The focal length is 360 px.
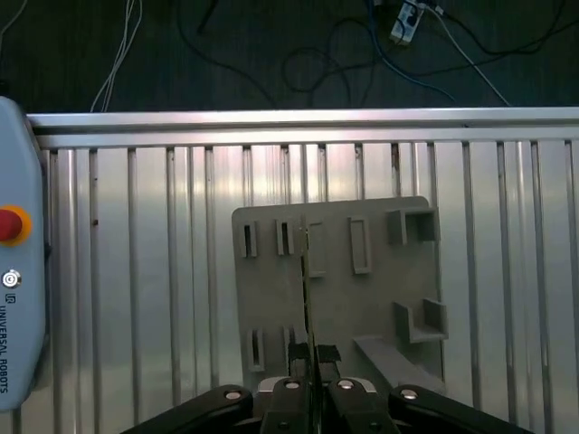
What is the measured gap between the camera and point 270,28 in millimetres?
1211

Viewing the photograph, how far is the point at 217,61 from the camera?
119.9cm

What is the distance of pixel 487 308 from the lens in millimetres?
384

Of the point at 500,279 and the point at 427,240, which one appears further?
the point at 500,279

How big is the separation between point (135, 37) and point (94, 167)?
104.2 centimetres

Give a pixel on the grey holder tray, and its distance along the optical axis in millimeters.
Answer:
(379,299), 370 millimeters

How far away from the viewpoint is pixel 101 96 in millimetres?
1181

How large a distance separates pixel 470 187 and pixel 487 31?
1199 mm

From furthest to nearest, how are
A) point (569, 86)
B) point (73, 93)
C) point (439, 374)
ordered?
point (569, 86) > point (73, 93) > point (439, 374)

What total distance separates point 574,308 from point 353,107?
3.175ft

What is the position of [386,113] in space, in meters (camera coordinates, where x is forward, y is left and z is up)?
(0.385, -0.106, 0.117)

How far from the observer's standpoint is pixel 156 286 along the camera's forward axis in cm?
36.8

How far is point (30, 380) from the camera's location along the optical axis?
33.2 cm

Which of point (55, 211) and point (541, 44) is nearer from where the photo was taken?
point (55, 211)

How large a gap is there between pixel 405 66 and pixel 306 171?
3.477ft

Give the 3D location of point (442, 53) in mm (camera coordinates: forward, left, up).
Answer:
(1248, -544, 593)

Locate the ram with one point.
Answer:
[305, 281]

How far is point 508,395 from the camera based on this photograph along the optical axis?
15.11 inches

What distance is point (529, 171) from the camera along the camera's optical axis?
392mm
